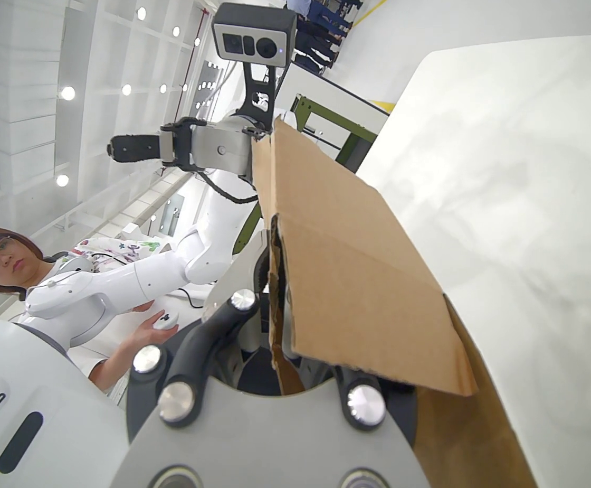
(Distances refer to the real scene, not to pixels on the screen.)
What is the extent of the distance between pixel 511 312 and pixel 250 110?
32.5cm

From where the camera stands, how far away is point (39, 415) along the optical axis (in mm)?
279

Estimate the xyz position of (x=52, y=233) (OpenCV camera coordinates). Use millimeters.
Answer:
(-4600, -177, 4303)

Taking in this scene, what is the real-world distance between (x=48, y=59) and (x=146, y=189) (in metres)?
3.384

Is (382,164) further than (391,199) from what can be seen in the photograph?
Yes

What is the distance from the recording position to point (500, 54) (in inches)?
11.43

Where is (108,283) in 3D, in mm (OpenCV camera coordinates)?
(-373, 78, 476)

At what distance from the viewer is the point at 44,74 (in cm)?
313.3

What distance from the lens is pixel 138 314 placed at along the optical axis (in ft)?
2.406

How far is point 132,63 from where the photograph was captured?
4.296 m

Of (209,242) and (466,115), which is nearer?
(466,115)

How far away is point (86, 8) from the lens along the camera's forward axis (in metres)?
3.084

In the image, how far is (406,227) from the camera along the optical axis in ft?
1.245

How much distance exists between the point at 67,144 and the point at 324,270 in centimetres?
590.0

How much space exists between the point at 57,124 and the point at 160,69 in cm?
254.1

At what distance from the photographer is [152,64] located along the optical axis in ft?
15.664

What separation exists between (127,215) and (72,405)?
6466 millimetres

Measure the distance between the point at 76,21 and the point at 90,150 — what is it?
212.5cm

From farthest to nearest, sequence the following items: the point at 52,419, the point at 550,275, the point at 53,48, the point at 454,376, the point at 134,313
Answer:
the point at 53,48
the point at 134,313
the point at 52,419
the point at 550,275
the point at 454,376

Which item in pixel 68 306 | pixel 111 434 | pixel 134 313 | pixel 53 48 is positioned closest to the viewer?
pixel 111 434

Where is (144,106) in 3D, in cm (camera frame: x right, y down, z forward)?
(-342.5, -310.9, 517.6)

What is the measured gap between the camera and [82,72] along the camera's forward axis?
3471 mm
